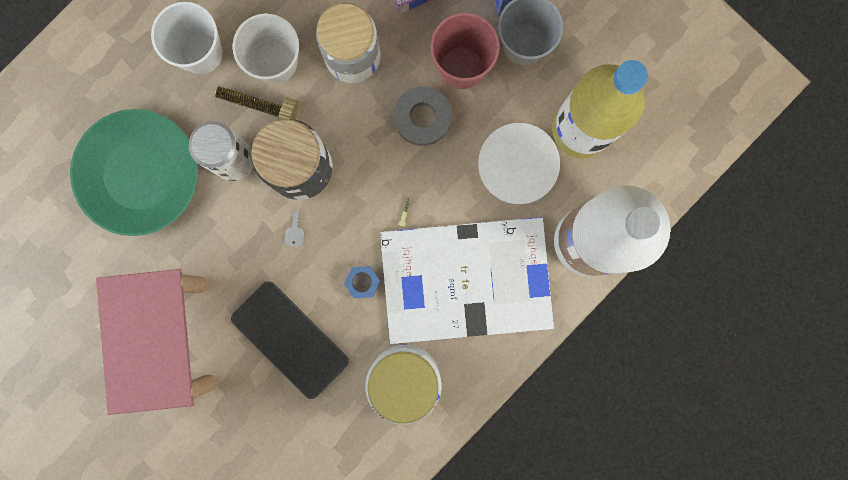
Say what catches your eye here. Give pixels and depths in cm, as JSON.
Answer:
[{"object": "coaster", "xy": [519, 163], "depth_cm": 124.5}, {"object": "can", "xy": [221, 151], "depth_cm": 111.5}]

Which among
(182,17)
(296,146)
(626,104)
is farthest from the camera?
(182,17)

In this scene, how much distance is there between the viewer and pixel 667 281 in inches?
83.08

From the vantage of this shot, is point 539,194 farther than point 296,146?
Yes

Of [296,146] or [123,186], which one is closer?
[296,146]

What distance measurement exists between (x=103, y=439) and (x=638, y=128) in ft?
2.526

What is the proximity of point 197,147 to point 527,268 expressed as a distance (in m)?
0.422

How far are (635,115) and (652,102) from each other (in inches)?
8.58

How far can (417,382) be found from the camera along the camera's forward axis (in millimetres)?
1123

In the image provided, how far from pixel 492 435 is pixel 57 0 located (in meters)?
1.316

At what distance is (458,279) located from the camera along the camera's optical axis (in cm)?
122.9

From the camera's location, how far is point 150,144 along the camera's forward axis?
1.246 m

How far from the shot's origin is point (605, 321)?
2.105m

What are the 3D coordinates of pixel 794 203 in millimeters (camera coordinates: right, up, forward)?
(789, 78, 2120)

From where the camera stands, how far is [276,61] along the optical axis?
1.252 m

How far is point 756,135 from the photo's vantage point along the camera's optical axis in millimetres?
1251

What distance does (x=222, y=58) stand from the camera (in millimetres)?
1256

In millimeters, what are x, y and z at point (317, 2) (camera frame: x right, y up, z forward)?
(-135, 301, 1260)
